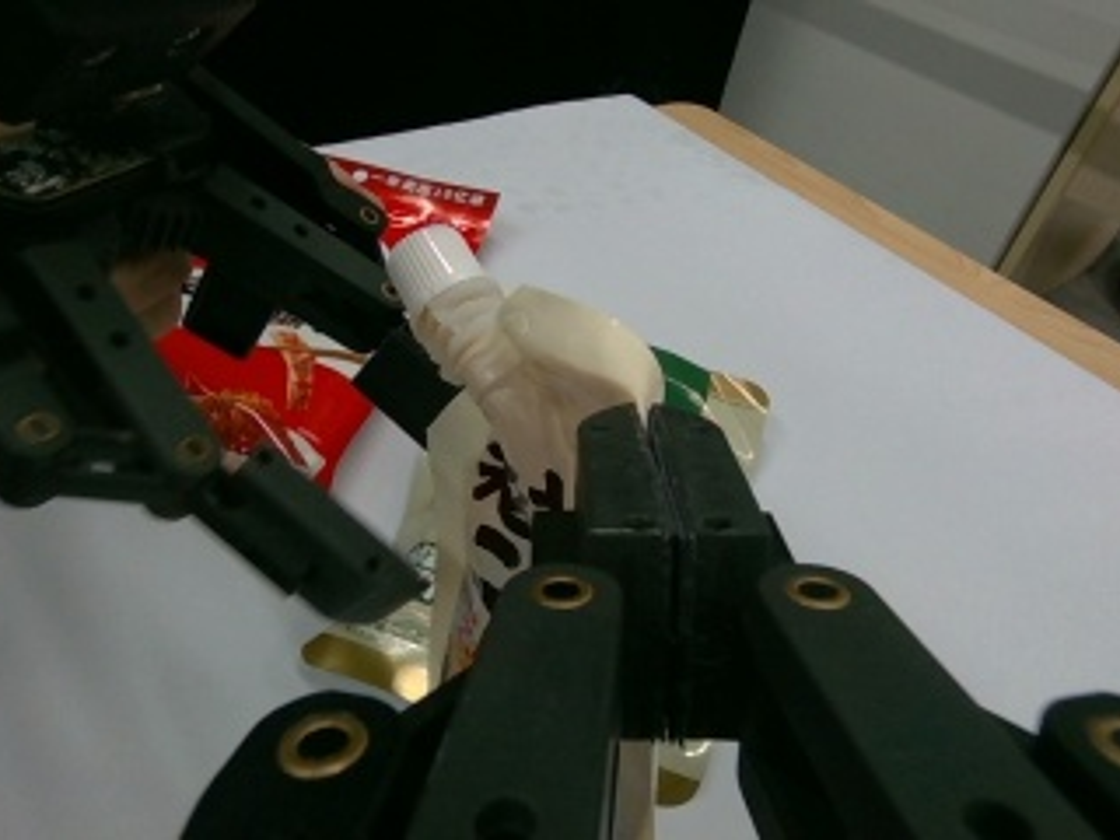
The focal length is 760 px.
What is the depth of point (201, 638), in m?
0.238
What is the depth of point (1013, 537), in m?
0.312
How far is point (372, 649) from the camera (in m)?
0.230
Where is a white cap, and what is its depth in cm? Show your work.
Position in the image: (432, 260)
Edges: (398, 284), (467, 242)
Apparent size = √((467 - 398)² + (284 - 242)²) = 81 px
Real size ≈ 1.4 cm
Distance = focal length · real size / apparent size = 760 · 1.4 / 81 = 13.1 cm
